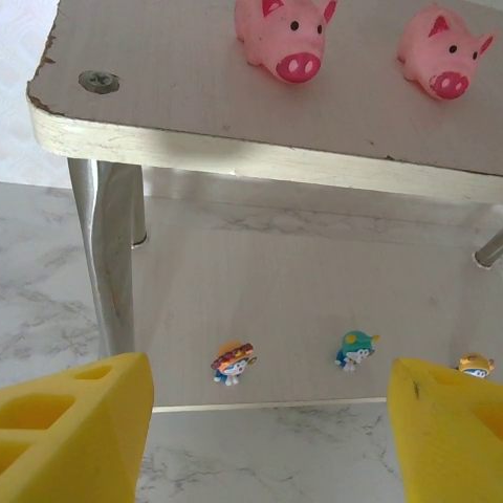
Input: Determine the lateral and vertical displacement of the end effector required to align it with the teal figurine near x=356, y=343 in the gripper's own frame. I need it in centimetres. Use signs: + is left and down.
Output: [-7.8, 19.3]
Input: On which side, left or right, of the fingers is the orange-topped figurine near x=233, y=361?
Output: left
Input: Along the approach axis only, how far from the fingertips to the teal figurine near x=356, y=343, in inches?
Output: 8.8
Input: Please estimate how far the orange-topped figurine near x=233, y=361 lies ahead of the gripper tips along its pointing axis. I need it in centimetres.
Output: 18.3
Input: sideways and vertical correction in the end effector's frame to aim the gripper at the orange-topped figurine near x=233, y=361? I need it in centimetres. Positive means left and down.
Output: [3.3, 17.7]
